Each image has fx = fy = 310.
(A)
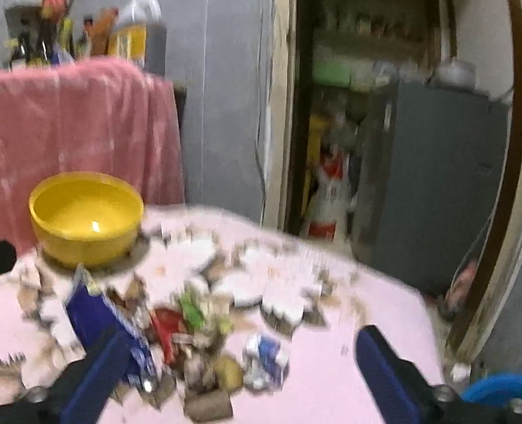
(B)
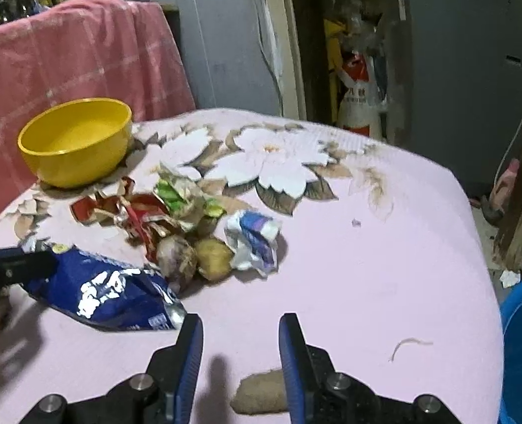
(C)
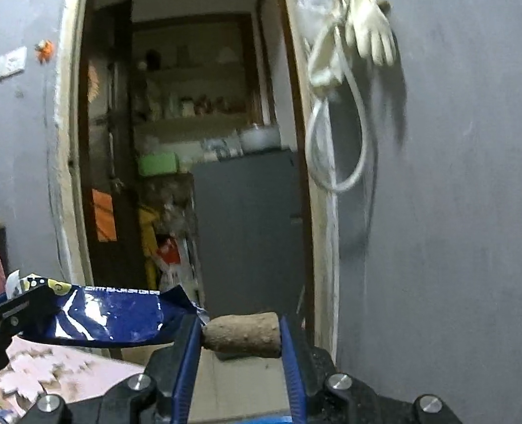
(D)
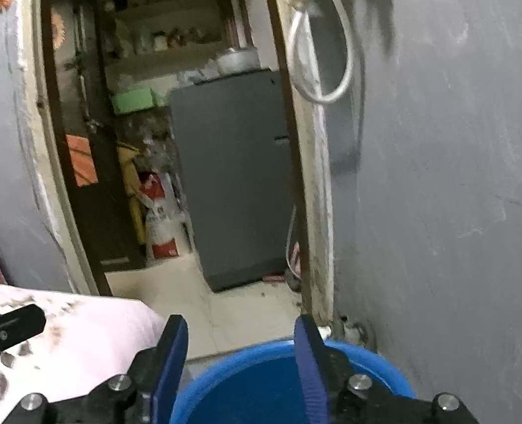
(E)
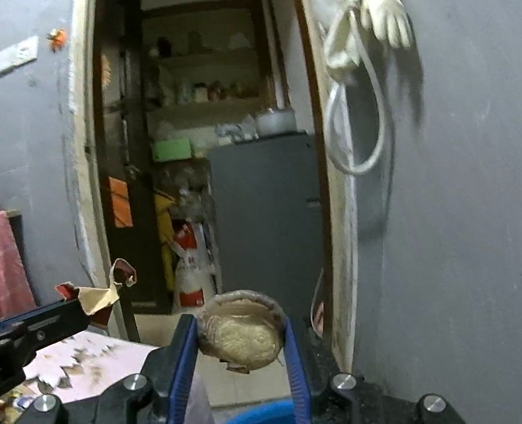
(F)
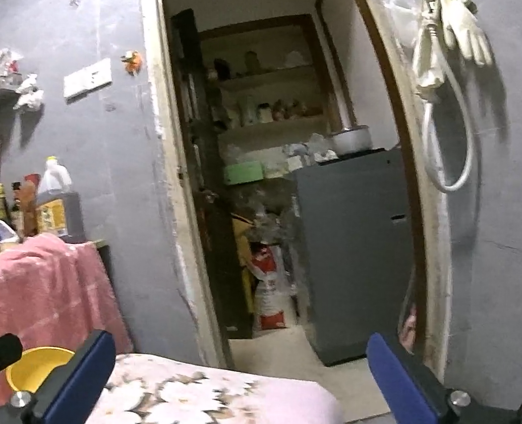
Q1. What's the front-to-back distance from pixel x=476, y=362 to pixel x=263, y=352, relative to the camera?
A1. 73.3 cm

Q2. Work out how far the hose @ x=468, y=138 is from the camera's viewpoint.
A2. 64.6 cm

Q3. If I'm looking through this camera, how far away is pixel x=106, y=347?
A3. 9.5 cm

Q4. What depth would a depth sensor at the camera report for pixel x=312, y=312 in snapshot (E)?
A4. 124.2 cm

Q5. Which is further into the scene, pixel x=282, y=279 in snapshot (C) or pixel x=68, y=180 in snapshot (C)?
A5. Pixel x=282, y=279 in snapshot (C)

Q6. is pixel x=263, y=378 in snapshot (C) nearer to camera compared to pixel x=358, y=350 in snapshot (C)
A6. No

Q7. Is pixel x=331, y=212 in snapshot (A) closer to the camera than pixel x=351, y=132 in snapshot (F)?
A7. No

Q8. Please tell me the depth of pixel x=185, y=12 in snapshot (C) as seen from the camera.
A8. 187.8 cm

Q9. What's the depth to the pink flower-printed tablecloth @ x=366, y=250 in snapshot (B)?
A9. 18.3 cm

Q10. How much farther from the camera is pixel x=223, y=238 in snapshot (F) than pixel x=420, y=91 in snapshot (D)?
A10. 109.9 cm

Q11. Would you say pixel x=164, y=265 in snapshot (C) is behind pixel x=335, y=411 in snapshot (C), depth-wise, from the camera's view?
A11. Yes

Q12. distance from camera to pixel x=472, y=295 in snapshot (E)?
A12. 47.8 cm

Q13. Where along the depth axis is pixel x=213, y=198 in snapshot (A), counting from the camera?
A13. 77.7 cm

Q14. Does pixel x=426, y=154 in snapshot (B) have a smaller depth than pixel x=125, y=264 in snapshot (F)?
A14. No

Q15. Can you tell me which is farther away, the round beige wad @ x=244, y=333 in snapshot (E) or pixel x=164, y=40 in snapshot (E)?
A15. Pixel x=164, y=40 in snapshot (E)

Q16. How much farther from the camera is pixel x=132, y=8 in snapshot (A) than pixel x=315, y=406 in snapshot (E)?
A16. 46.4 cm

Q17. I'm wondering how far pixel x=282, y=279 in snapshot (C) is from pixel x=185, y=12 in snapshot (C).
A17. 199.7 cm

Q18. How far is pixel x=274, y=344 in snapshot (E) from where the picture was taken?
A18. 10.8 cm

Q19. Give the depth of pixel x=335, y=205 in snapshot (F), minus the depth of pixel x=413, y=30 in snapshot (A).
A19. -39.3 cm

